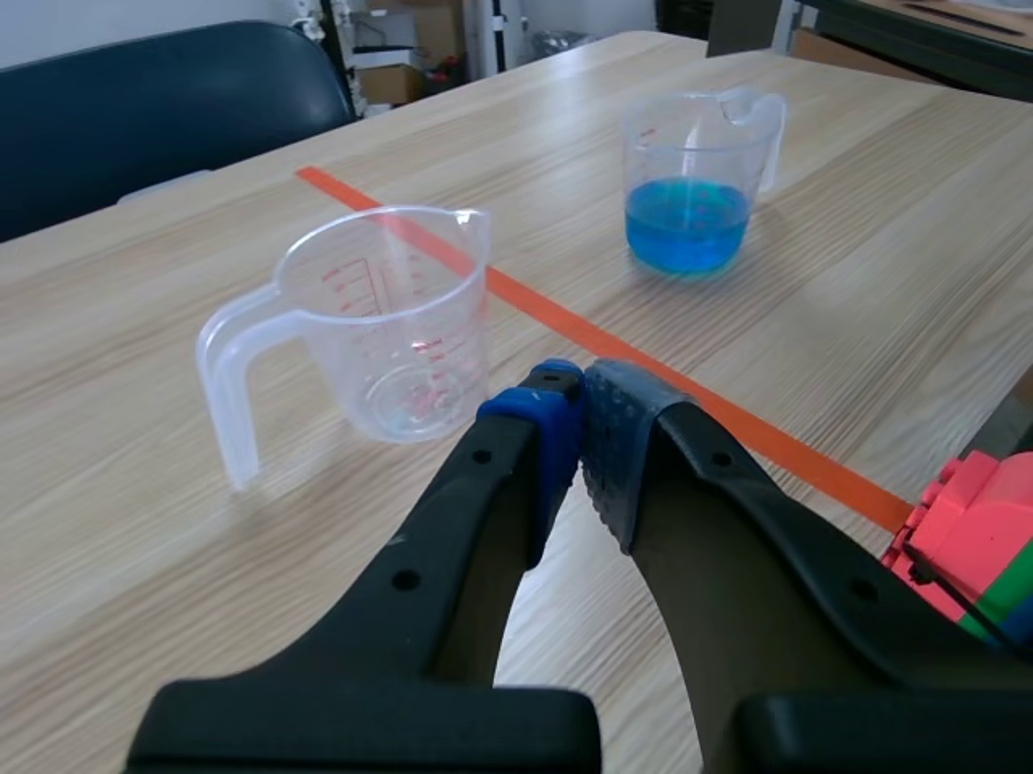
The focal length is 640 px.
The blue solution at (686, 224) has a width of seven centimetres.
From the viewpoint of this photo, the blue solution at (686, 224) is thirty-eight centimetres away.
